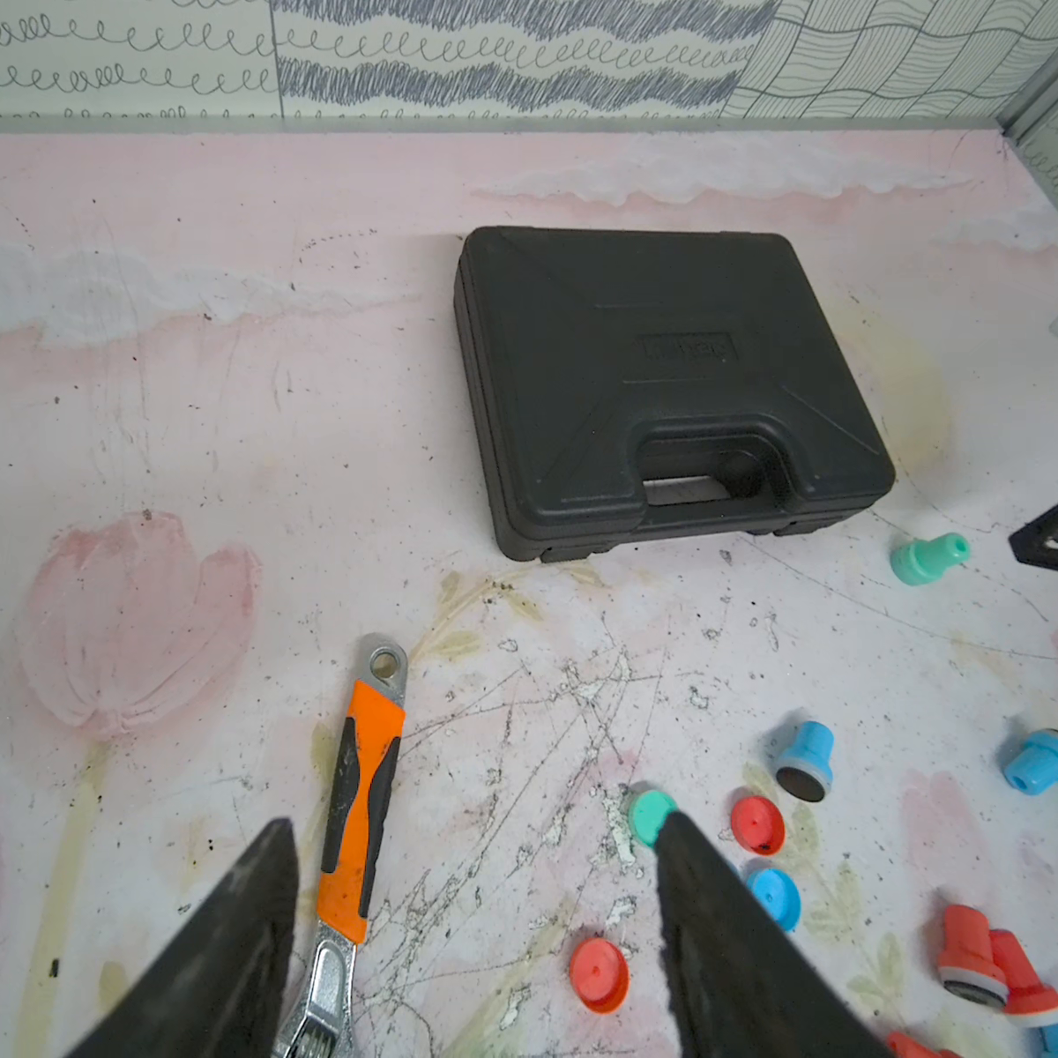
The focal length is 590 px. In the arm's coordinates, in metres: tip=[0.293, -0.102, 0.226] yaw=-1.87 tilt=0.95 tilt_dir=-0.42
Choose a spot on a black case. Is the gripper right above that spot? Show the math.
Black case: pixel (651, 354)
Going straight down, the gripper lands at: (402, 842)
Offset right in the image ≈ 0.124 m
Offset up in the image ≈ 0.233 m
Image right, in the arm's axes = (cos(yaw), sin(yaw)) = (cos(-1.87), sin(-1.87)) = (-0.295, -0.956)
Image up, in the arm's axes = (-sin(yaw), cos(yaw)) = (0.956, -0.295)
Move = offset right × image right + offset up × image up = 0.124 × (-0.295, -0.956) + 0.233 × (0.956, -0.295) = (0.186, -0.187) m
Goal = tip + move = (0.293, -0.102) + (0.186, -0.187) = (0.479, -0.289) m
Length of the move = √(0.186² + (-0.187)²) = 0.264 m
Lined up (within 0.02 m)? 0.264 ≥ 0.02, so no
